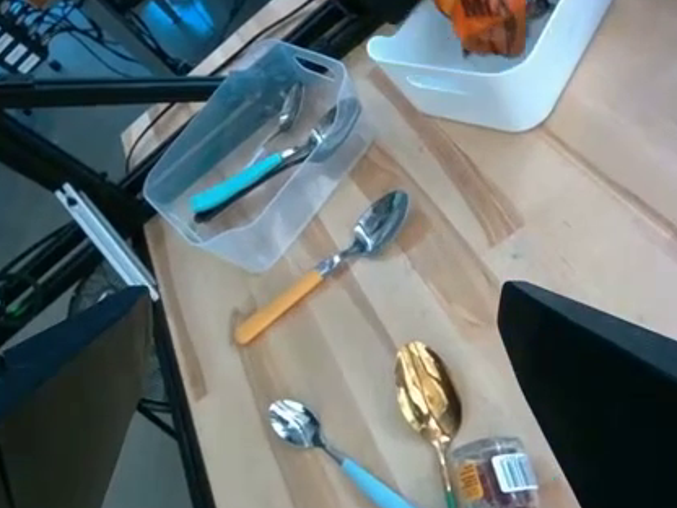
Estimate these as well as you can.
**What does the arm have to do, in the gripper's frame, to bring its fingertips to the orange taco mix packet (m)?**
right: 0.124, up: 0.065, forward: 0.297

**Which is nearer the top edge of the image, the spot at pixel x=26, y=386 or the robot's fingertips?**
the robot's fingertips

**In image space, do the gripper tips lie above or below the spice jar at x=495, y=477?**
above

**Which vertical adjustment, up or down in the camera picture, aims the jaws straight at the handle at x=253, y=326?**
down

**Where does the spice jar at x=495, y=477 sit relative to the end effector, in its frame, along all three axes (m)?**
right: 0.100, down: 0.172, forward: 0.120

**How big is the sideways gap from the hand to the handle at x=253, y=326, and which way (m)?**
left: 0.041

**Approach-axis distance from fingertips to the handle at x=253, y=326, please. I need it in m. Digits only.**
0.303

